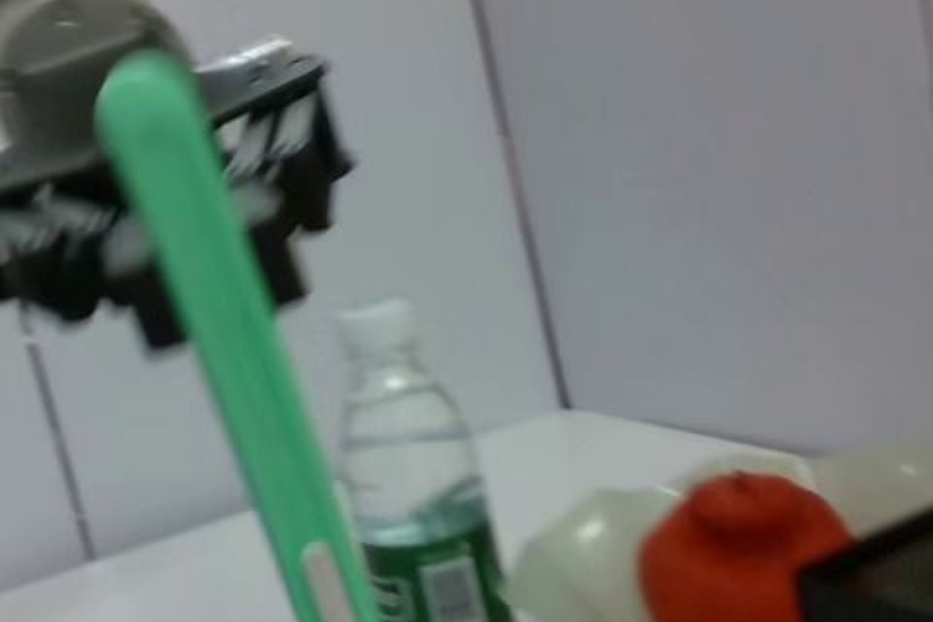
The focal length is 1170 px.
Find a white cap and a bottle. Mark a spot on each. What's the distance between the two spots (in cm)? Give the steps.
White cap: at (374, 329), depth ≈ 48.7 cm
Bottle: at (416, 494), depth ≈ 48.6 cm
Offset across the image ≈ 7.1 cm
Depth offset = 48.7 - 48.6 = 0.1 cm
Straight-line distance = √(offset across the image² + depth offset²) = √(7.1² + 0.1²) = 7.1 cm
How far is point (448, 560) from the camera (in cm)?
48.6
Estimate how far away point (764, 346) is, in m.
0.744
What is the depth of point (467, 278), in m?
0.948
